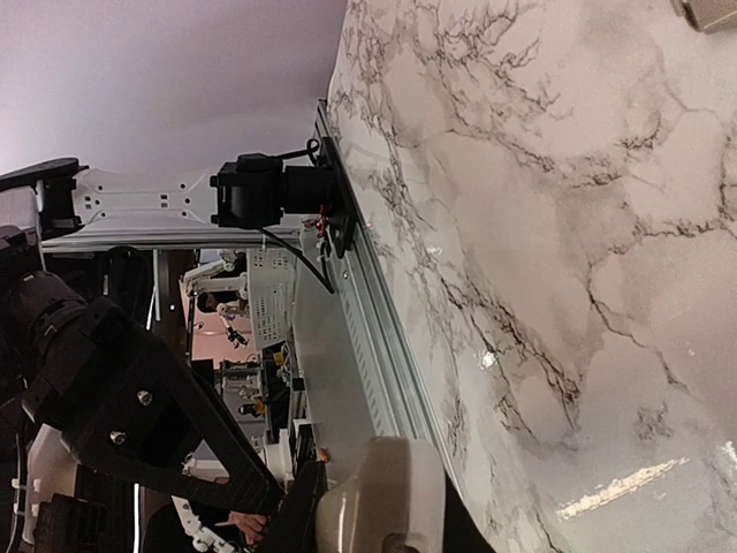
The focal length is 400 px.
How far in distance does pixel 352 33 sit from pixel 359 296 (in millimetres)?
322

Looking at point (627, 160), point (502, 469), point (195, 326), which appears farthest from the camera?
point (195, 326)

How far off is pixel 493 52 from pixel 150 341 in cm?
21.7

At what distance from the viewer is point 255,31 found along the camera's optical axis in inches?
19.91

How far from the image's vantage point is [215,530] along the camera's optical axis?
0.648 meters

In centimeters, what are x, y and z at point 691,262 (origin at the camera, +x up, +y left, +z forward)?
(0.3, -9.9, 9.0)

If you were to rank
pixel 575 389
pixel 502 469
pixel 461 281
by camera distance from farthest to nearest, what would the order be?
1. pixel 461 281
2. pixel 502 469
3. pixel 575 389

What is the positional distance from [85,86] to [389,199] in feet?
1.803

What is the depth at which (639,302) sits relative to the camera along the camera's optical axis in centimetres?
10.9

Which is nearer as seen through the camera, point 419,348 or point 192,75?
point 419,348

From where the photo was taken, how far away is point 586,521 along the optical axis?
0.393ft

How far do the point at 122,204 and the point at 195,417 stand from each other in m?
0.370

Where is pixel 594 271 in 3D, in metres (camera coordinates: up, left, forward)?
(0.001, -0.087, 0.129)

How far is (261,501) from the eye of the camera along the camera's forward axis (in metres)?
0.131

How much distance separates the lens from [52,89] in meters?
0.467

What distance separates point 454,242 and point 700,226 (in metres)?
0.151

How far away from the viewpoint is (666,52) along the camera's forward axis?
0.087 metres

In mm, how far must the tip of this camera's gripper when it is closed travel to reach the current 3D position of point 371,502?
43

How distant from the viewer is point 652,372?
10.3cm

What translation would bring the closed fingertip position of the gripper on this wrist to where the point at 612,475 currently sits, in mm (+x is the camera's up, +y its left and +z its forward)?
(-23, -91, 19)

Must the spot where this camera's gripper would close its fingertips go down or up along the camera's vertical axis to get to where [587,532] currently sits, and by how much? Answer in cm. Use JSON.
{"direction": "down", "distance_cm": 5.3}

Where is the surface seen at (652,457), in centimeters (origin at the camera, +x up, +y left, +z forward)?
(-6.2, -9.8, 9.8)

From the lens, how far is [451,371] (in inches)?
9.23

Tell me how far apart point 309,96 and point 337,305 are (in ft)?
1.161

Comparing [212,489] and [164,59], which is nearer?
[212,489]

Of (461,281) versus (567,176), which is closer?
(567,176)

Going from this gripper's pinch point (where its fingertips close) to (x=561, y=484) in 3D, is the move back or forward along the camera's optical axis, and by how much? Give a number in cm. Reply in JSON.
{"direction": "forward", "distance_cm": 4.4}
